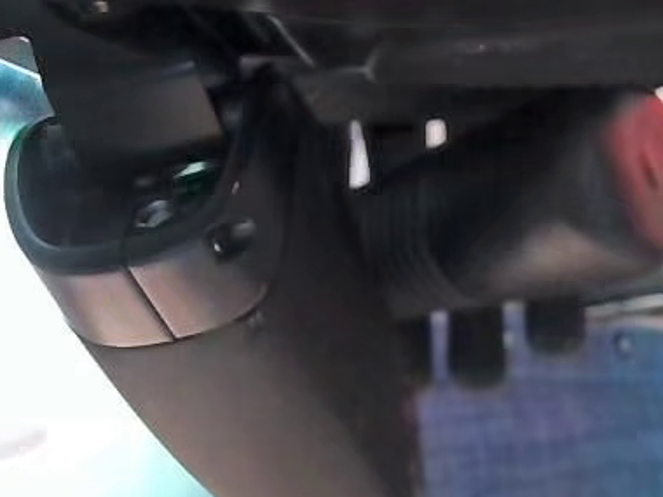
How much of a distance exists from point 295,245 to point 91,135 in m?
0.026

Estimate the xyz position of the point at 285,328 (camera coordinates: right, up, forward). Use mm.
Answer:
(-6, -10, 68)

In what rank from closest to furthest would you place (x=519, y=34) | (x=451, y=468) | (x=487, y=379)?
1. (x=519, y=34)
2. (x=487, y=379)
3. (x=451, y=468)

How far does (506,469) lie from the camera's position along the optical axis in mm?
245

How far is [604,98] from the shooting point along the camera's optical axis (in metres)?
0.066

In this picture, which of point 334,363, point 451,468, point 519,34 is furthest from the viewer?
point 451,468

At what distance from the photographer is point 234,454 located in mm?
83

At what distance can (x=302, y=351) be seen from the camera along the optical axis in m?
0.071

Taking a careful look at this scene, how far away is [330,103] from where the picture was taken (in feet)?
0.265

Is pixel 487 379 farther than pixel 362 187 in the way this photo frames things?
Yes

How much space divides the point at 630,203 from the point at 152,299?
6.2cm

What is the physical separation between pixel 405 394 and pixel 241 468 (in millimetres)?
30

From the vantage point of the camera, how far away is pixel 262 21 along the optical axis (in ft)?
0.190

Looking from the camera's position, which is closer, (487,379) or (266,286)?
(266,286)

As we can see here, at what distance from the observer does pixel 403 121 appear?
89 mm

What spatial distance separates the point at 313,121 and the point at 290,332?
0.027 metres

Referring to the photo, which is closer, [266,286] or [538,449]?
[266,286]

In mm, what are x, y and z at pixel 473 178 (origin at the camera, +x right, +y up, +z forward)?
(20, 10, 74)

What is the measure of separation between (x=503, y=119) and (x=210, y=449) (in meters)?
0.065

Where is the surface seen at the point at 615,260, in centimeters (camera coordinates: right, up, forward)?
(4.0, -0.2, 7.0)

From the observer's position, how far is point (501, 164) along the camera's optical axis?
7.2 centimetres

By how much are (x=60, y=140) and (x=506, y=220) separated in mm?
57

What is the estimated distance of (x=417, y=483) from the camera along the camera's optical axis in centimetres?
10.6
